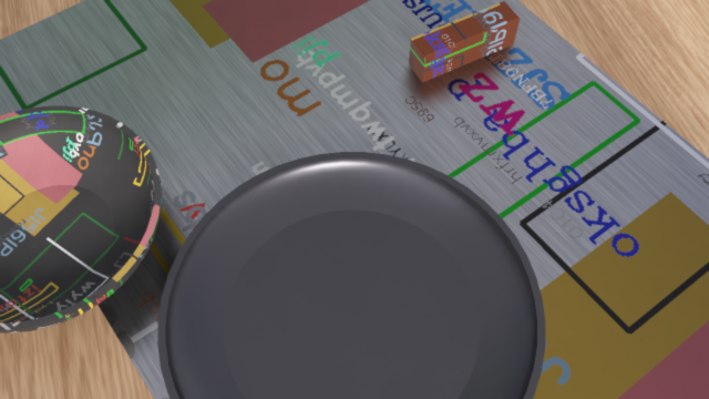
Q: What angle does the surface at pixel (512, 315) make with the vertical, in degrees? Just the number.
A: 66
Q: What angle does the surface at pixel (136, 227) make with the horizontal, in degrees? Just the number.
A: 37
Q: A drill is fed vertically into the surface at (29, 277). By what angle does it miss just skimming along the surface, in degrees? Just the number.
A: 90
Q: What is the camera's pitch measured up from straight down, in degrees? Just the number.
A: 32
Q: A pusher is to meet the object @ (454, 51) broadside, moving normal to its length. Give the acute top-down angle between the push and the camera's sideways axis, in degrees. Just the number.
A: 62
